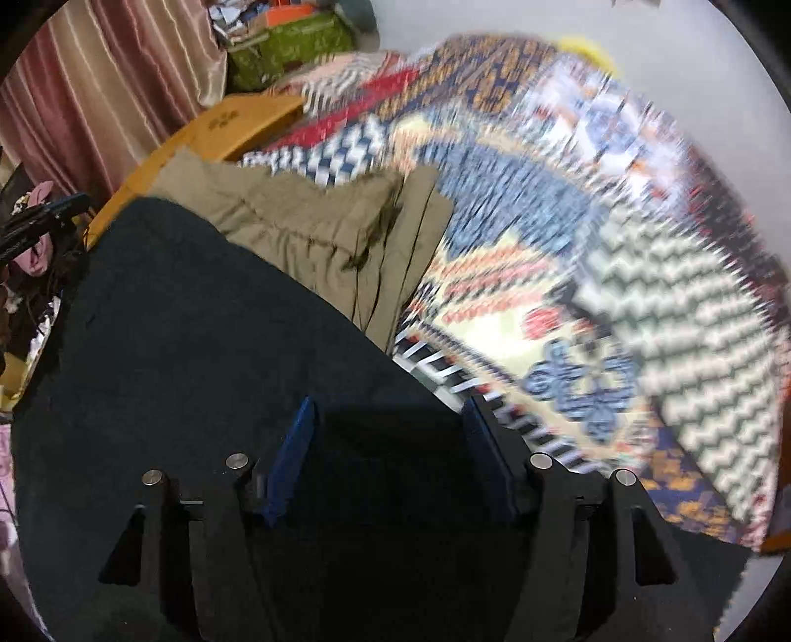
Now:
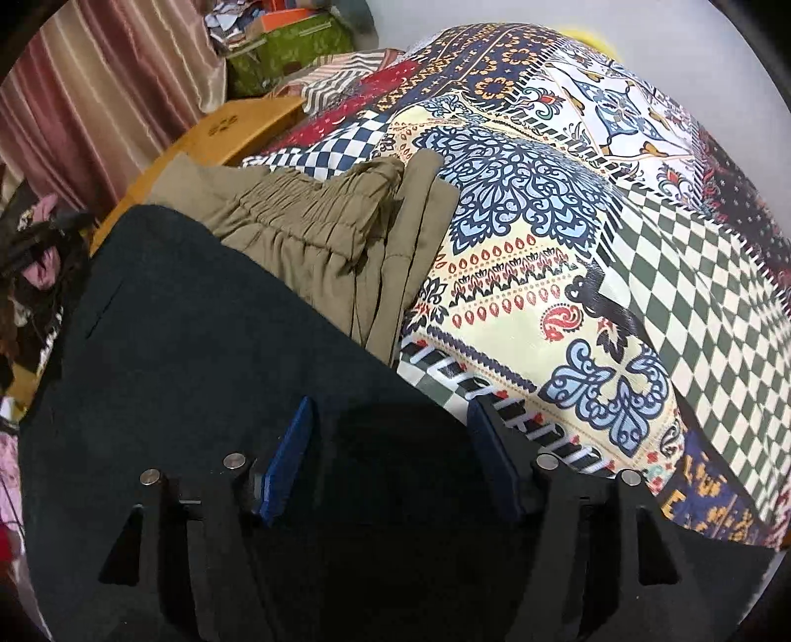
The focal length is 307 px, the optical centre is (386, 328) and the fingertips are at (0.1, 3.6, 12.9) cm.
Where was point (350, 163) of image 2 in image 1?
[352, 168]
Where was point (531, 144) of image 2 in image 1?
[522, 162]
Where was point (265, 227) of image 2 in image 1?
[270, 226]
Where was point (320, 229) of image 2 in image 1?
[325, 228]
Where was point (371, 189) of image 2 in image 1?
[374, 195]
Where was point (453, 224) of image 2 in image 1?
[447, 233]
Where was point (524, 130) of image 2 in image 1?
[516, 147]
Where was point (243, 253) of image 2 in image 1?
[248, 249]
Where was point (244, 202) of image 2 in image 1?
[249, 201]
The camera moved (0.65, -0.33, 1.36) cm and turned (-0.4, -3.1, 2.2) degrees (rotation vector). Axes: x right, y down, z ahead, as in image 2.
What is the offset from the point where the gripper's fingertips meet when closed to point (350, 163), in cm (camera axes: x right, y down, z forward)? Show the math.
Same point in image 1: (352, 168)
Lens distortion: too large to triangulate
Depth by eye ≈ 21.7 cm
Right of the camera ≈ -2.8 cm
Down from the camera ≈ -13.1 cm
From the fingertips = (right, down, depth) - fingertips = (-2.8, -13.1, 21.7) - (0.1, 3.6, 12.9) = (-2.9, -16.7, 8.8) cm
If I closed now, would that point be between the fingertips? no
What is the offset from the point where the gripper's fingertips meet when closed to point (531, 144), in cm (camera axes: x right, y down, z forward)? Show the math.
Same point in image 1: (522, 162)
Lens distortion: too large to triangulate
Depth by eye ≈ 14.5 cm
Right of the camera ≈ 8.8 cm
Down from the camera ≈ -11.1 cm
From the fingertips = (right, down, depth) - fingertips = (8.8, -11.1, 14.5) - (0.1, 3.6, 12.9) = (8.7, -14.7, 1.6) cm
If I closed now, would that point be between the fingertips? no
